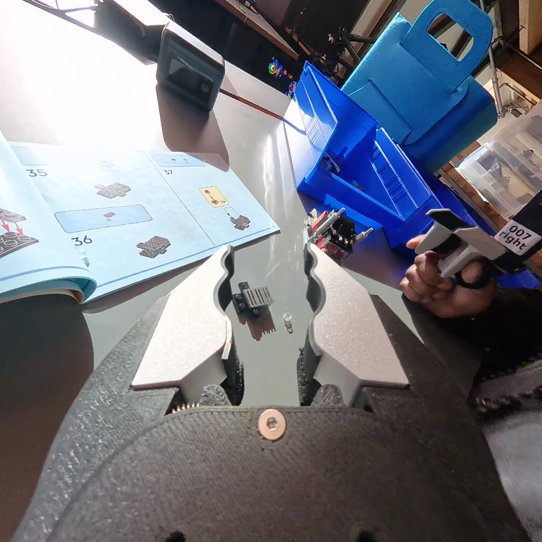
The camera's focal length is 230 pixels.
How far is the surface at (503, 43) from the surface at (289, 403)? Answer in a sentence.
The surface at (289, 403) lies at a distance from the surface at (503, 43) of about 8432 millimeters.
How far does the surface at (151, 364) lie from the point of view of this shot? Answer in a sentence.
The estimated depth of the surface at (151, 364) from the camera is 67 millimeters.
Distance from camera to the surface at (503, 43) minus distance to the surface at (277, 251): what is it? Answer in a sentence.
From the viewpoint, the surface at (503, 43) is farther than the surface at (277, 251) by approximately 4612 millimeters.
Between the surface at (157, 151) and the surface at (91, 216), which is at greater depth? Answer in a sentence.
Of the surface at (157, 151) and the surface at (91, 216), the more remote from the camera is the surface at (157, 151).
From where this photo was taken, how far away is the surface at (289, 403)? Answer in a sentence.
As far as I can tell, the surface at (289, 403) is 163 millimeters from the camera.
how far apart the surface at (164, 100) and the surface at (151, 364)
Answer in a sentence.
The actual distance between the surface at (164, 100) and the surface at (151, 364) is close to 342 millimeters.
